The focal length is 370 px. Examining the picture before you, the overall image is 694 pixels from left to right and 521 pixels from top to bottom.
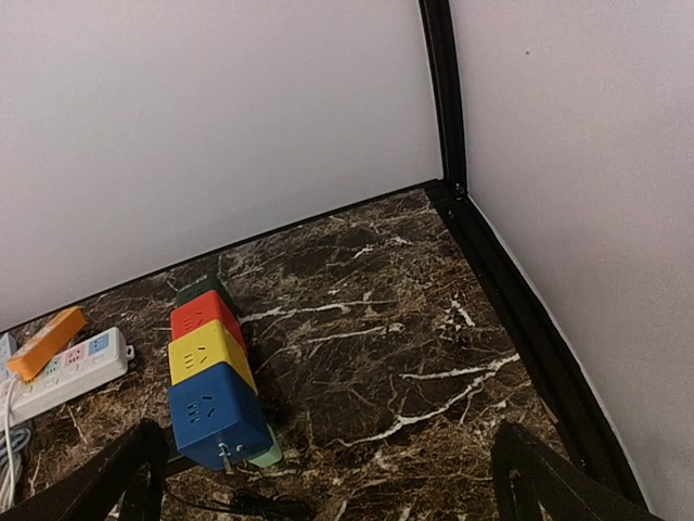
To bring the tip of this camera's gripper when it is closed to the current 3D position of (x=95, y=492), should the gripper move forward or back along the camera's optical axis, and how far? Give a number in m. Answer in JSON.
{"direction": "back", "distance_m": 0.044}

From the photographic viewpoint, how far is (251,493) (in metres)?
0.290

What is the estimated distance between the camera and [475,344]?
342 mm

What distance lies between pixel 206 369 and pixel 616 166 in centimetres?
34.9

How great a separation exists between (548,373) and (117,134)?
58.3 centimetres

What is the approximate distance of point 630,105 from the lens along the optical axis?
17.3 cm

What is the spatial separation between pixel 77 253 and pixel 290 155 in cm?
40.4

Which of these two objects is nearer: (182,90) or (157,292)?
(182,90)

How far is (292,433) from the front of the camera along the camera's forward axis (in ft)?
1.071

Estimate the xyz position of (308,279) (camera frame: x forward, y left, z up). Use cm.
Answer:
(46.2, 3.5, -2.2)

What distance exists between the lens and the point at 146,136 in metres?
0.437

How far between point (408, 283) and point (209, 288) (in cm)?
22.5

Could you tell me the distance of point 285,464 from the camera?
0.306 m

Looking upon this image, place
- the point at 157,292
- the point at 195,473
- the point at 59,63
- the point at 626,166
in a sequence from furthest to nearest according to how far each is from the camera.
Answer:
the point at 157,292 > the point at 59,63 > the point at 195,473 > the point at 626,166

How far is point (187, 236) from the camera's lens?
21.92 inches

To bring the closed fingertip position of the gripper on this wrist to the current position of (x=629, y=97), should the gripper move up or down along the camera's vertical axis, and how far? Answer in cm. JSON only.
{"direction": "up", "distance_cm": 15.7}

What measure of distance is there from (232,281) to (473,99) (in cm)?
39.9

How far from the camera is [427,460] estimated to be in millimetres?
278

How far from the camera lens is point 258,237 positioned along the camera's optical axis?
1.890 feet

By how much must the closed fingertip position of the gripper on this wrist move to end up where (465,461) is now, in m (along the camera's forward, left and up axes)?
(0.174, -0.107, -0.115)

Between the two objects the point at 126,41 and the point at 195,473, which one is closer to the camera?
the point at 195,473

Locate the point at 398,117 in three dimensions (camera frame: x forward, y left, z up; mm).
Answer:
(490, -86, 201)

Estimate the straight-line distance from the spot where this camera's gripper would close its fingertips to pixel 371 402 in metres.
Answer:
0.252

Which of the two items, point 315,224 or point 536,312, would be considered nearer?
point 536,312

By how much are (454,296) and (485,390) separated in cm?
11.2

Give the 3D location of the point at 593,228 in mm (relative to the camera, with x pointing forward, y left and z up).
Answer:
(260, -215, 28)

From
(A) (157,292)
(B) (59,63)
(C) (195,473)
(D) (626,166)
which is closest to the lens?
(D) (626,166)
